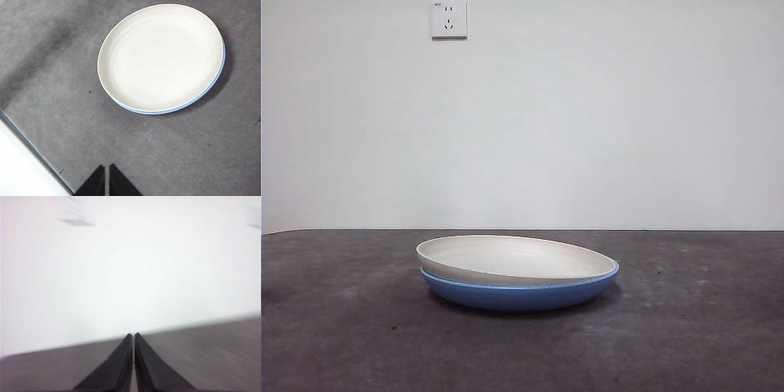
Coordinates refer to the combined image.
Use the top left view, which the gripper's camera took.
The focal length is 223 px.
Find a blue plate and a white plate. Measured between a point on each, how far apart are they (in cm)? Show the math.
Blue plate: pixel (213, 82), depth ≈ 32.0 cm
White plate: pixel (160, 55), depth ≈ 39.4 cm
Difference across the image ≈ 8.3 cm
Depth difference = 39.4 − 32.0 = 7.4 cm
Total distance = √(difference across the image² + depth difference²) = √(8.3² + 7.4²) = 11.1 cm
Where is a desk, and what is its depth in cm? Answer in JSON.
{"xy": [181, 158], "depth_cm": 32.2}
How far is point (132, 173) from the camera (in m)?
0.342
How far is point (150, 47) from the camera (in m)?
0.408
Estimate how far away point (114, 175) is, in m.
0.110
